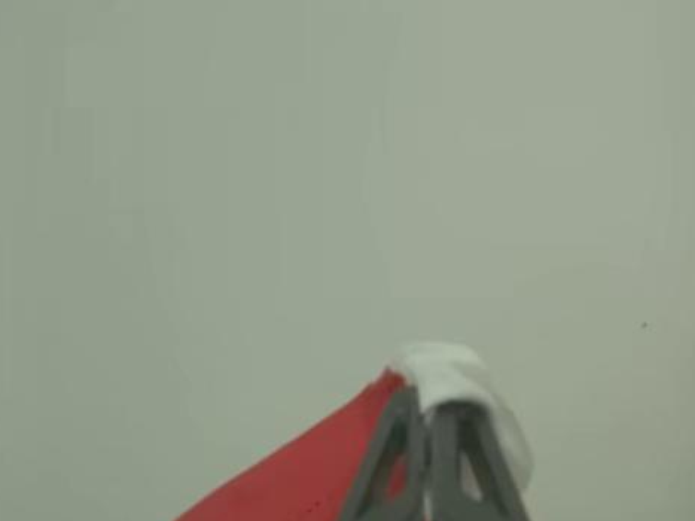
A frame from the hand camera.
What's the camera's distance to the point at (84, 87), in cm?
47 centimeters

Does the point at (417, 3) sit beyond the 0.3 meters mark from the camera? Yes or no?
Yes

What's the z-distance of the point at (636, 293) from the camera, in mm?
669 millimeters

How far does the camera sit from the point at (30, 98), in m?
0.46 meters

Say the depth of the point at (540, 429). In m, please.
0.63 meters

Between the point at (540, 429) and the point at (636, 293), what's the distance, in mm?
161 millimeters

